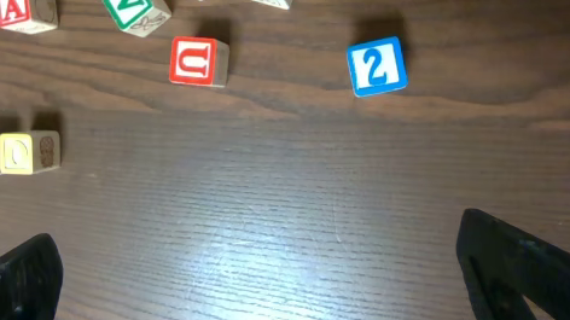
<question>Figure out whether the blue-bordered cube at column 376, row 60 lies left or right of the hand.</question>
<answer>Right</answer>
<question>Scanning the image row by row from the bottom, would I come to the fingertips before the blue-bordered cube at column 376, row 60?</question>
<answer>Yes</answer>
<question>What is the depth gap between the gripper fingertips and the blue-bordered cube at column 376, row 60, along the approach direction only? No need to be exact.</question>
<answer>Approximately 146 mm</answer>
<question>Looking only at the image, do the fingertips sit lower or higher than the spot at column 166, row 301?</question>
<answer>Higher</answer>
